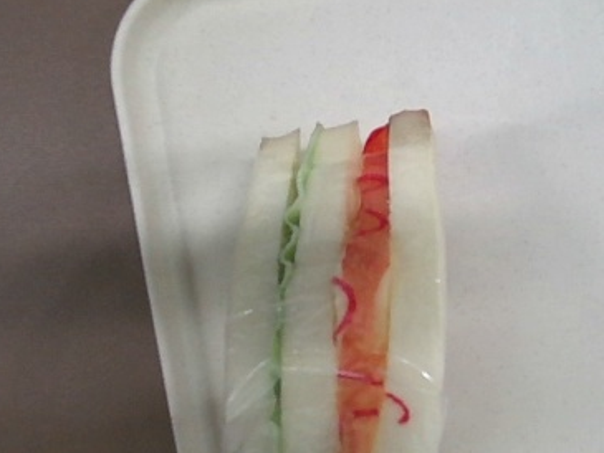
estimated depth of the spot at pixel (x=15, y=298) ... 24.3 centimetres.
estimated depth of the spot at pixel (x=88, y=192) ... 23.6 centimetres.
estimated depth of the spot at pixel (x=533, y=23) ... 20.7 centimetres.
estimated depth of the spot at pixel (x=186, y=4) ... 22.2 centimetres.
